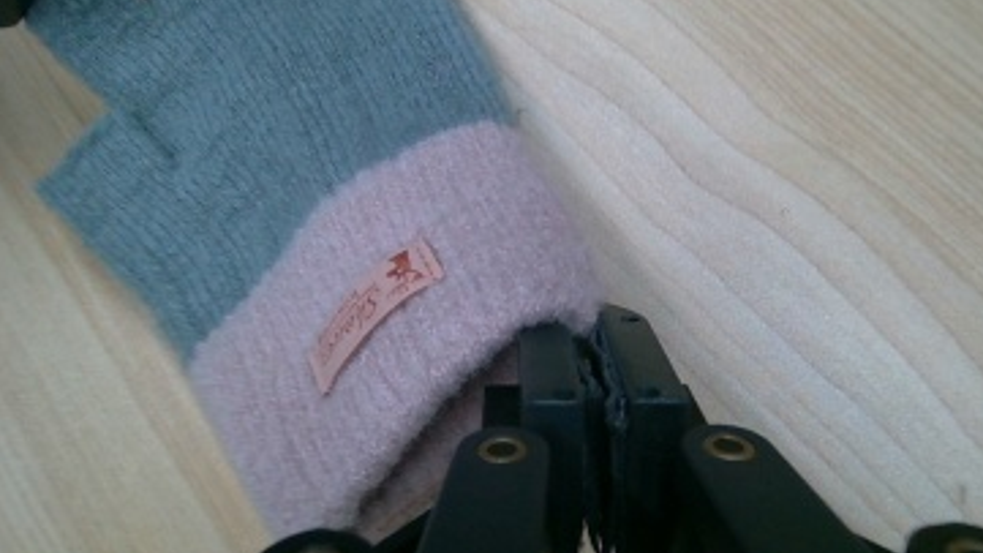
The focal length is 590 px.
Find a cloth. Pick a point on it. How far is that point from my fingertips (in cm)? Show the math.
Where the fingertips would meet: at (574, 344), depth ~ 11.2 cm
Cloth: at (300, 143), depth ~ 15.2 cm
Forward = object depth - fingertip depth = 15.2 - 11.2 = 4.0 cm
Right of the fingertips ~ -6.7 cm
Down from the fingertips ~ -5.0 cm
Total distance = sqrt(forward**2 + right**2 + down**2) = sqrt(4.0**2 + (-6.7)**2 + (-5.0)**2) = 9.3 cm
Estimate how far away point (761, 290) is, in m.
0.15
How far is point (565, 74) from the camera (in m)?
0.16
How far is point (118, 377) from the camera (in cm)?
15.0
